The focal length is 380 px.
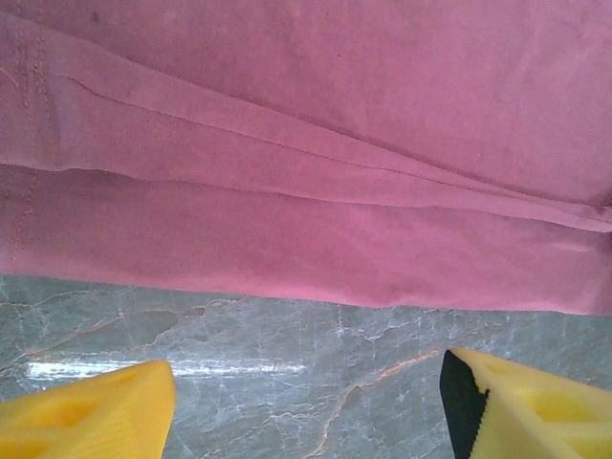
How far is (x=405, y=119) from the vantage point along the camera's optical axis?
0.218 m

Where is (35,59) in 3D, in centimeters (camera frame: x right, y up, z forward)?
(-9.9, 6.3, 13.8)

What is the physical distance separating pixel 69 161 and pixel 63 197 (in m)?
0.015

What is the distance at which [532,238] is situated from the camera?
11.46 inches

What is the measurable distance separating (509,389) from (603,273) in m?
0.376

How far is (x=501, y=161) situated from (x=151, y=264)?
9.26 inches

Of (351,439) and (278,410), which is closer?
(278,410)

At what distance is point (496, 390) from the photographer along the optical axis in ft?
0.221

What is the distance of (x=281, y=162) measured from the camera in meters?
0.187

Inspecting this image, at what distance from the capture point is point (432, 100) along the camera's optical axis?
0.224 meters

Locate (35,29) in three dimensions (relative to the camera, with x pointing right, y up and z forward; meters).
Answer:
(-0.097, 0.074, 0.137)

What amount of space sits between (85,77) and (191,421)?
16.6 cm

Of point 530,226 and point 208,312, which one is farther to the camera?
point 530,226

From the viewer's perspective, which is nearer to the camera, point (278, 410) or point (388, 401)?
point (278, 410)

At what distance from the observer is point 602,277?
0.351 m

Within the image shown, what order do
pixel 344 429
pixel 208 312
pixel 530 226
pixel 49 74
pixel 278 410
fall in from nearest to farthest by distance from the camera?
pixel 49 74 → pixel 208 312 → pixel 278 410 → pixel 344 429 → pixel 530 226

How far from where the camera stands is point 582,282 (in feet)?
1.103

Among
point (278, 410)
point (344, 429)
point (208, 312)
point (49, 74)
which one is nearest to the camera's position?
point (49, 74)

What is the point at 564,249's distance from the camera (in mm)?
314

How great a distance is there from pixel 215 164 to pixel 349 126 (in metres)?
0.076

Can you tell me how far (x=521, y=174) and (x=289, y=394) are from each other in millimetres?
223

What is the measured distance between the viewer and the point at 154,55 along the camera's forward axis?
0.510ft

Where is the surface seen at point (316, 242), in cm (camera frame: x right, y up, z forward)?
(0.8, -0.7, 20.5)
